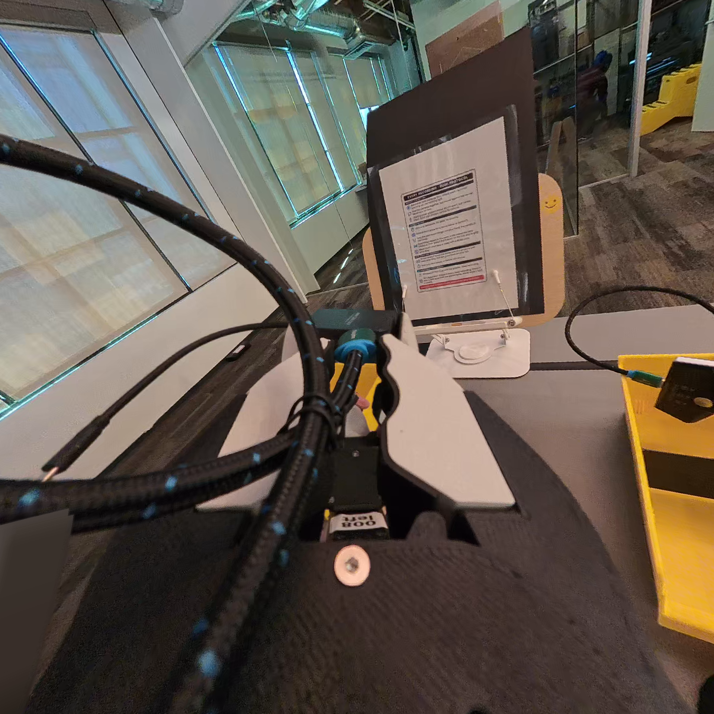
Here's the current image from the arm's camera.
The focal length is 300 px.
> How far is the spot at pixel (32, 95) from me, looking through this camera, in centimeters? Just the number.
216.1
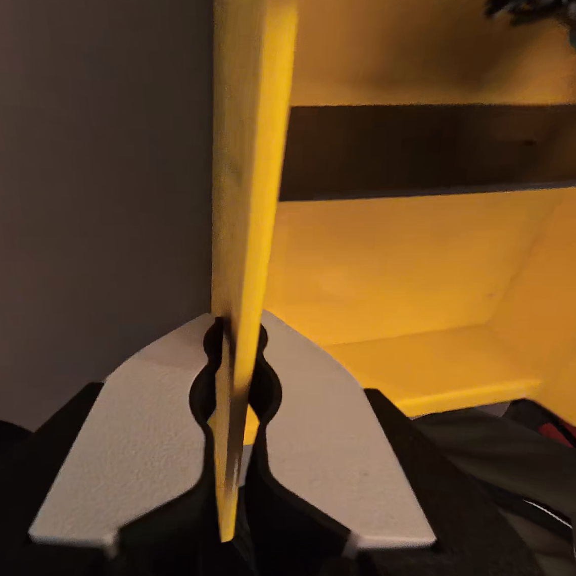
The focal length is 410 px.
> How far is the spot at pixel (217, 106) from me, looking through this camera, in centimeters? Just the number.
14.0
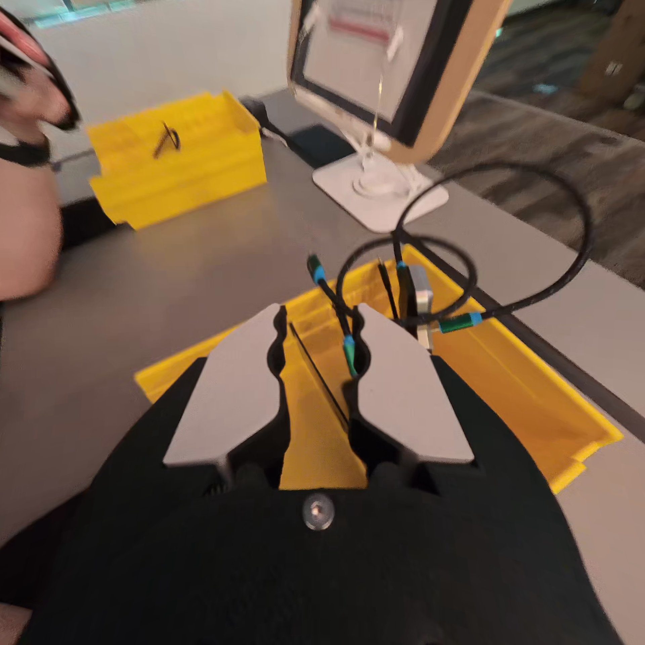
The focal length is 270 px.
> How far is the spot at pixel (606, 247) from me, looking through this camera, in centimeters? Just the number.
130.1
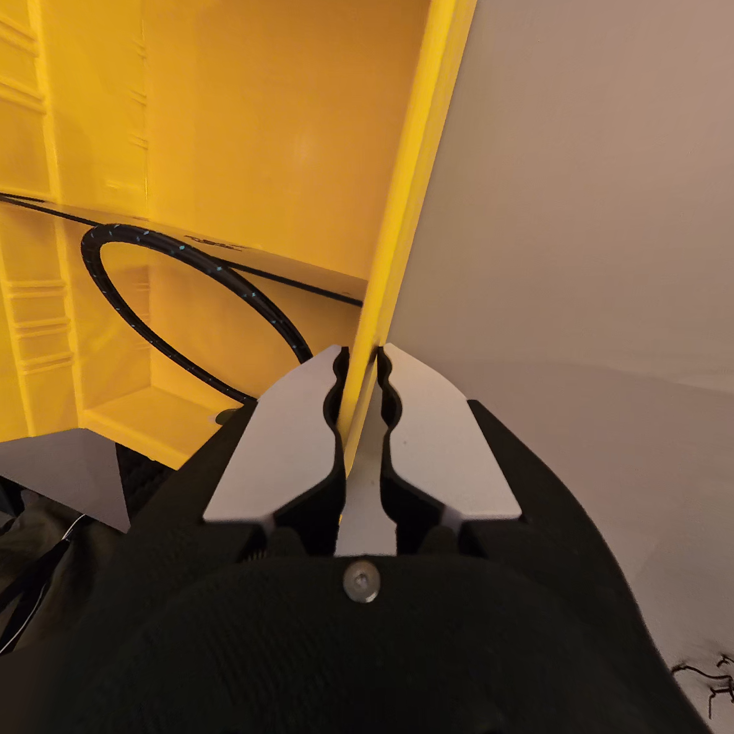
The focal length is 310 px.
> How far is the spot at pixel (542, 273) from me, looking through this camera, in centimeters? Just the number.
15.8
